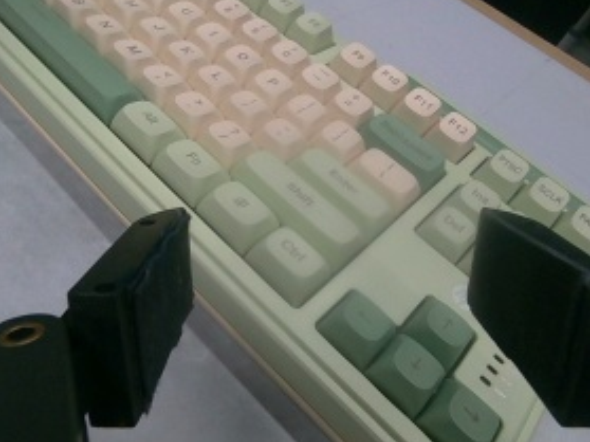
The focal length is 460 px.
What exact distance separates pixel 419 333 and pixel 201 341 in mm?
68

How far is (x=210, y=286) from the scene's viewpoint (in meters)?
0.142

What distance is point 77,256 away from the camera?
152 millimetres

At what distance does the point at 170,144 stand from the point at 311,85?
0.231 feet

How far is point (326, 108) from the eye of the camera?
19.2cm

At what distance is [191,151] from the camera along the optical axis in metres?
0.157

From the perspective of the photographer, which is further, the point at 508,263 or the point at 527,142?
the point at 527,142

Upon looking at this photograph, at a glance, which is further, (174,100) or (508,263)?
(174,100)

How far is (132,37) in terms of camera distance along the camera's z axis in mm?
195

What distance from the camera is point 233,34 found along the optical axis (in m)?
0.211

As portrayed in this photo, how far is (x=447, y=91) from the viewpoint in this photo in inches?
11.69

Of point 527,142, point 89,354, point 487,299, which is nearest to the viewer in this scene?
point 89,354

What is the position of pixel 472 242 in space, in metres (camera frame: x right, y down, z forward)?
(0.065, 0.008, 0.168)

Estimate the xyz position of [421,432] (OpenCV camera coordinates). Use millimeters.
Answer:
(35, 58, 125)

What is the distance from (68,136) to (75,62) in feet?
0.097

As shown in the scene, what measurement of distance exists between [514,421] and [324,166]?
0.334 feet

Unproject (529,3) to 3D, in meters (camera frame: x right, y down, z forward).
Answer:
(0.760, -0.705, 1.484)

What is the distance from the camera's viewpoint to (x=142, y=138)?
0.157 metres

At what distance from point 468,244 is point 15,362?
0.145m

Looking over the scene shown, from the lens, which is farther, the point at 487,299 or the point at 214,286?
the point at 214,286

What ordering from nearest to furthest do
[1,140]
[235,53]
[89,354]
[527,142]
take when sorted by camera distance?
[89,354] → [1,140] → [235,53] → [527,142]

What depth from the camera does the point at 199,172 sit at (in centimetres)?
15.1

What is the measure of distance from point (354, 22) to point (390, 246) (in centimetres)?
22.1
